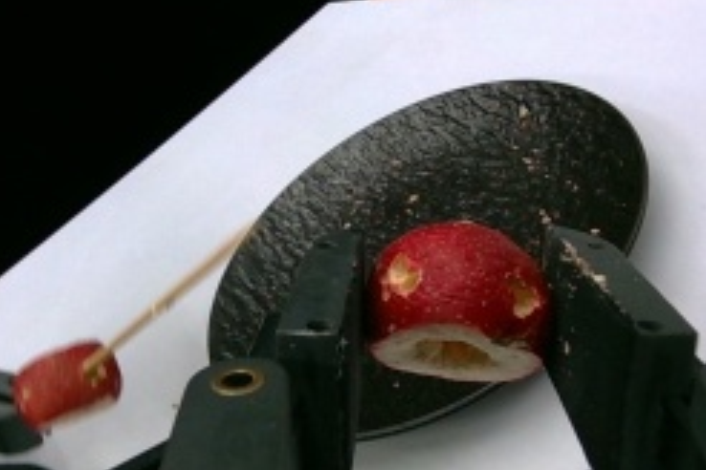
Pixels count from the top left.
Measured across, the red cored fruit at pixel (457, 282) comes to 0.027 meters.
